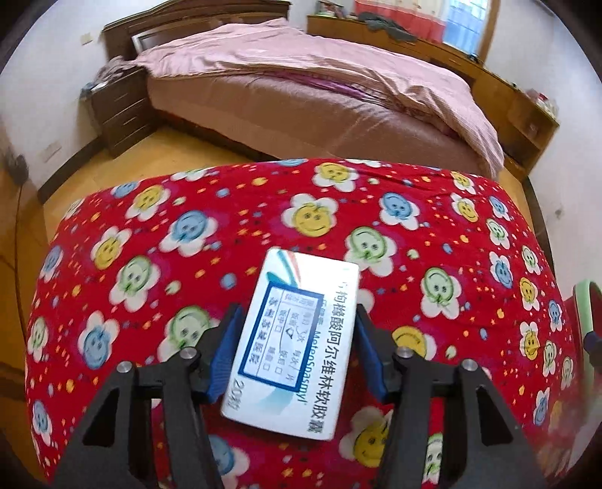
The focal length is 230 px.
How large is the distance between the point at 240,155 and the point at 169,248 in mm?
1033

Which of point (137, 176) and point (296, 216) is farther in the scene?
point (137, 176)

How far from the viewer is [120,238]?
142 mm

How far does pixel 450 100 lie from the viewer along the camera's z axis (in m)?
0.450

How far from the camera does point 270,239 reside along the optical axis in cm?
14.9

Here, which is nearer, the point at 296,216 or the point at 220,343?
the point at 220,343

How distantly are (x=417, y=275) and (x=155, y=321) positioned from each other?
16.9 centimetres

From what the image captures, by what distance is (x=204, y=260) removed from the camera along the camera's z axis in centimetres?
13.8

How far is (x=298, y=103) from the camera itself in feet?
2.187

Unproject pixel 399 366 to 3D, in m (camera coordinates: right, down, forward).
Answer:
(0.036, 0.042, 0.069)

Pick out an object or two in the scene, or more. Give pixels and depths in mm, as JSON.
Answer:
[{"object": "white medicine box", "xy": [292, 344], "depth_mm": 95}, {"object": "red flowered blanket", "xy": [226, 233], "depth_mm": 149}]

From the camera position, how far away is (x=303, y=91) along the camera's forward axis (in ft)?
2.105

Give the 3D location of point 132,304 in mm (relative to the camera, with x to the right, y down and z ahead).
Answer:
(-106, 35, 117)

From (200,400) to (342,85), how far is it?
2.642 feet

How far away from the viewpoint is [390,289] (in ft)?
0.440

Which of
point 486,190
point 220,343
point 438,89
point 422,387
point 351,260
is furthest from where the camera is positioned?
point 438,89

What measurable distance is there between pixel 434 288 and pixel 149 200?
0.229m

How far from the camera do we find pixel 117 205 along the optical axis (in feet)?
0.526
